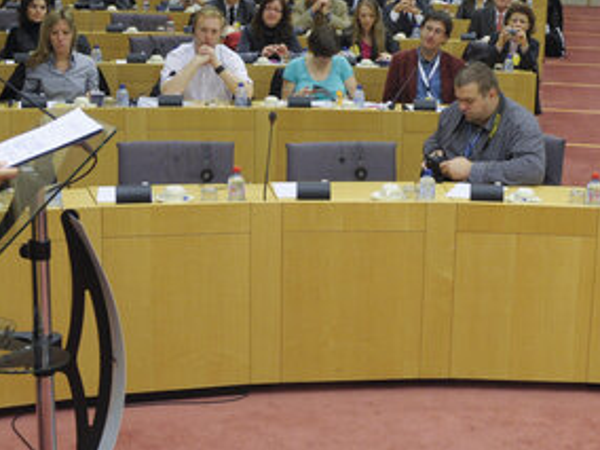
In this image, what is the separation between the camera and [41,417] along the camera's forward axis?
3.24 m

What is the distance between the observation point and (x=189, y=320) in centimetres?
454

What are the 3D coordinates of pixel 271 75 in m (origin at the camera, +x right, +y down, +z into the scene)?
(-0.20, -1.08, 8.37)

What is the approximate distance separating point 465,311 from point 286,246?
0.78m

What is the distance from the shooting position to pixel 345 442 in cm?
420

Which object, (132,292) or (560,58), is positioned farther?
(560,58)

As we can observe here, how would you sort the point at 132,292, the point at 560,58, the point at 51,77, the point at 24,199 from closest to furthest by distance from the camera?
the point at 24,199 < the point at 132,292 < the point at 51,77 < the point at 560,58

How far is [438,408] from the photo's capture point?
4505 mm

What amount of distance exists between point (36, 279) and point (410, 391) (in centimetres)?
203

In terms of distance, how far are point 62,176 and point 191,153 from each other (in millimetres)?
2284

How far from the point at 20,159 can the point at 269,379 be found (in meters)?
2.18

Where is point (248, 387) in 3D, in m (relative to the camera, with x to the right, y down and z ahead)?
(-0.20, 0.65, 4.72)

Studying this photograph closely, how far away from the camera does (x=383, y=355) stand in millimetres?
4699

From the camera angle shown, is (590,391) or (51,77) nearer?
(590,391)

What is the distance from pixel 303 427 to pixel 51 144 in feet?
6.43

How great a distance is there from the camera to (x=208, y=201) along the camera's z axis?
4506 millimetres

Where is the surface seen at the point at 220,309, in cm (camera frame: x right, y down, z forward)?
(-30, 33, 456)

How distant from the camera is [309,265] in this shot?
4596 millimetres

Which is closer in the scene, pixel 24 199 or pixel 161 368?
pixel 24 199

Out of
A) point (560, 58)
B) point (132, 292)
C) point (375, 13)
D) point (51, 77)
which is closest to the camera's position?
point (132, 292)

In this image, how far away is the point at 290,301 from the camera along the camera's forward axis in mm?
4619

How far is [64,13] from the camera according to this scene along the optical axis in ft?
22.6

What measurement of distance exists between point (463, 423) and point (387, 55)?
509 centimetres
